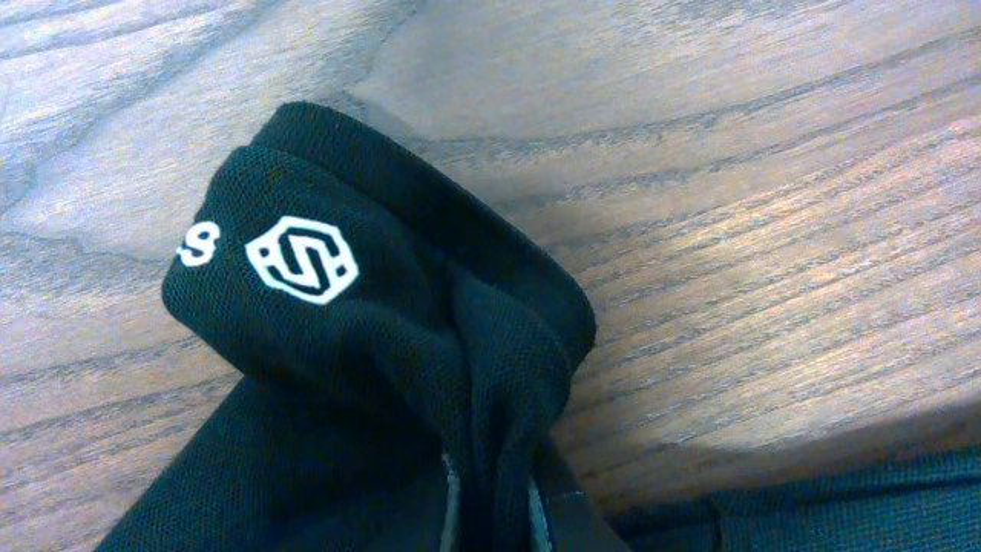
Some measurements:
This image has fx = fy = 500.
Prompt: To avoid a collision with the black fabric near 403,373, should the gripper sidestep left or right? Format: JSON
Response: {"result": "right"}

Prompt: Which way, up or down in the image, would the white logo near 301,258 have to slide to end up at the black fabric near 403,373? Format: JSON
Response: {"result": "down"}

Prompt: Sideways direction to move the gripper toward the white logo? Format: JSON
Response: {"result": "left"}

